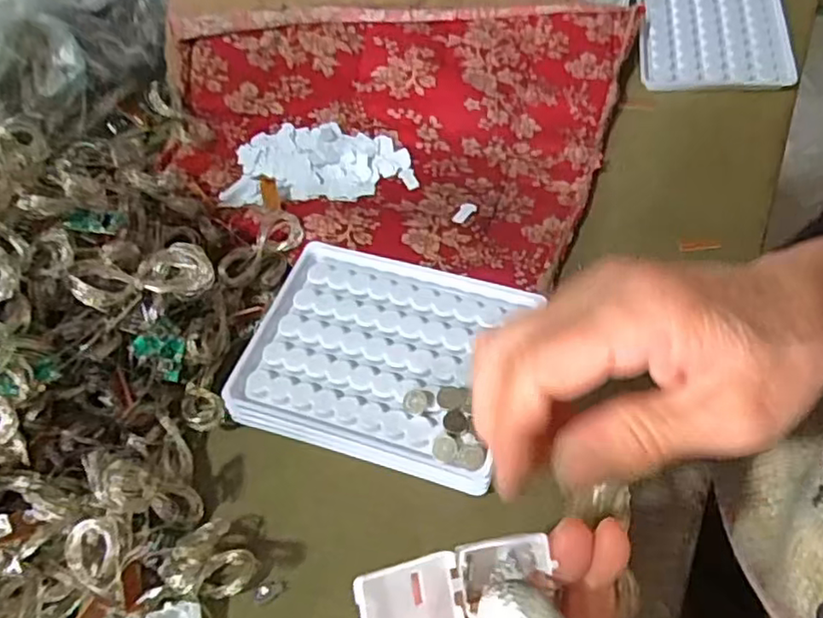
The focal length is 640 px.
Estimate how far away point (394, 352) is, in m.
0.293
